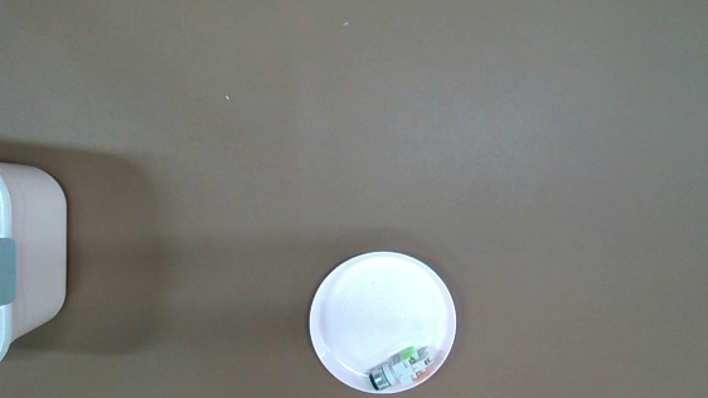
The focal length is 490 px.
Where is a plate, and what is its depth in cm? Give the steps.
Location: (383, 321)
Endpoints: (310, 323), (455, 323)
Apparent size = 455 − 310 = 145 px
Physical size ≈ 18.4 cm
Distance from the camera = focal length × physical size ÷ apparent size = 490 × 18.4 ÷ 145 = 62.2 cm
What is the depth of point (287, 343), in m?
0.632
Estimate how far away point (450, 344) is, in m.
0.626
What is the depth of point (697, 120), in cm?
60.5
